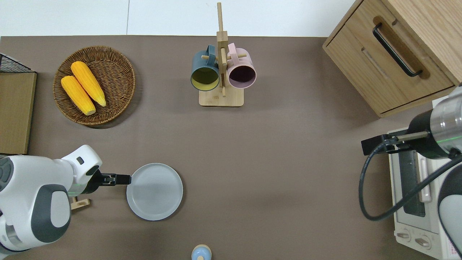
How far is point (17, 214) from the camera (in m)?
0.443
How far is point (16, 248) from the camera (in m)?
0.463
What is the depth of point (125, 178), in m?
0.710
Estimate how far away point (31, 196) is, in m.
0.460
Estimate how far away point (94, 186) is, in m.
0.638
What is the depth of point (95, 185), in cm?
64.0
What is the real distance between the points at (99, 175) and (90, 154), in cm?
8.5
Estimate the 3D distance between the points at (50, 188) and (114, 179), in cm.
18.3
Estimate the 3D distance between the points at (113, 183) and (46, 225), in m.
0.208
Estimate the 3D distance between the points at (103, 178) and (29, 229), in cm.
22.7
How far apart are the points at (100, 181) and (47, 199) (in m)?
0.184
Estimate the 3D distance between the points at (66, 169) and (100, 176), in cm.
11.3
